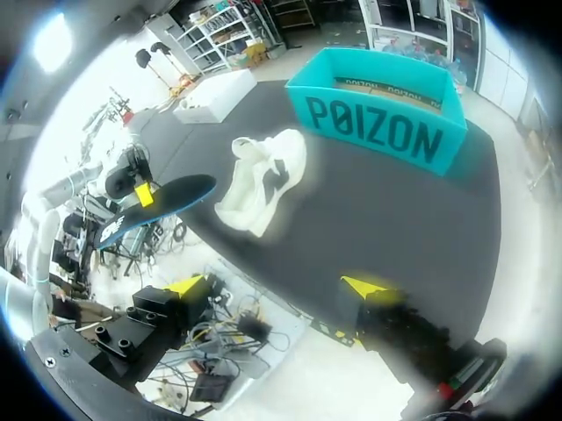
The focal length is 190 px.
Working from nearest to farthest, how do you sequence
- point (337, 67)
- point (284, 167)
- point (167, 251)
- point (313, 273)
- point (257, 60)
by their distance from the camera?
point (313, 273)
point (284, 167)
point (337, 67)
point (167, 251)
point (257, 60)

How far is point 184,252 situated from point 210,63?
5.312m

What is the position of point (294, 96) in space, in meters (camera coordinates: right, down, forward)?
(0.047, -0.274, 0.377)

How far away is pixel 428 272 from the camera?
24.9 cm

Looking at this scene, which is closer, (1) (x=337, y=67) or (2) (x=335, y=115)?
(2) (x=335, y=115)

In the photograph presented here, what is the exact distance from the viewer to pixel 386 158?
367mm

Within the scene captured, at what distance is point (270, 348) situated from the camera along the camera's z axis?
0.867 meters

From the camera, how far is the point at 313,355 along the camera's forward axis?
2.771 feet

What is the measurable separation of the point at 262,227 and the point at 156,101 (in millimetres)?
5255

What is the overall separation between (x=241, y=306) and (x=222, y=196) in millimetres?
812

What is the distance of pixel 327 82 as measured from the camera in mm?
488

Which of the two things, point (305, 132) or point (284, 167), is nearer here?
point (284, 167)

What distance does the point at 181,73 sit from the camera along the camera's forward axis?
3.491 meters

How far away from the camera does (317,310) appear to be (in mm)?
311

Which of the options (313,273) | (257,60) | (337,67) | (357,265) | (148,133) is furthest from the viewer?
(257,60)

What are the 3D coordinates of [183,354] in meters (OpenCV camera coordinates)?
(-0.497, 0.780, 0.699)

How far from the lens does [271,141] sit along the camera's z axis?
404 millimetres

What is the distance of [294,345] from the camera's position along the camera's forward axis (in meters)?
0.908

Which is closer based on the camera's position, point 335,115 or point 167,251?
point 335,115

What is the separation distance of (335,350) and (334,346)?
0.028 metres

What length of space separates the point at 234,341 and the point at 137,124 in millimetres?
2623

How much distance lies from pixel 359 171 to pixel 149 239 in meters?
2.189

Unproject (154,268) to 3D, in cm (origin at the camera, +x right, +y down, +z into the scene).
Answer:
(-130.1, 60.8, 163.0)
